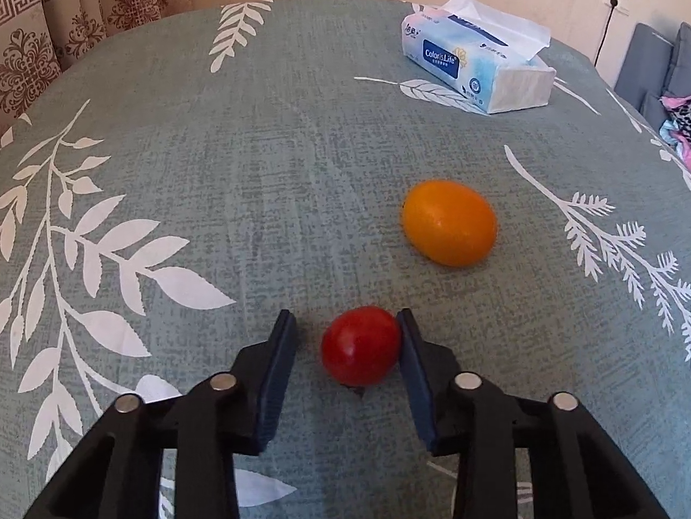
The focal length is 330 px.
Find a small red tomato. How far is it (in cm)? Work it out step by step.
Pixel: (361, 346)
Edge pixels: (333, 378), (391, 312)
Size in pixels = √((391 − 333)² + (378 − 312)²) = 88 px
True size ≈ 3.0 cm
Depth = focal length × true size / size in pixels = 330 × 3.0 / 88 = 11.2 cm
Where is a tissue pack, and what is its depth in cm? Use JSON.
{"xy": [478, 61], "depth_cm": 21.3}
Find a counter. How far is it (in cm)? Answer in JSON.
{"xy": [240, 179], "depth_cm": 17.5}
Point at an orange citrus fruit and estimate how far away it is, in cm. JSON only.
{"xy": [450, 223], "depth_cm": 13.1}
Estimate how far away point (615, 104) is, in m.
0.30
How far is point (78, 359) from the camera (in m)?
0.11
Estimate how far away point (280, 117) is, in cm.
21.1
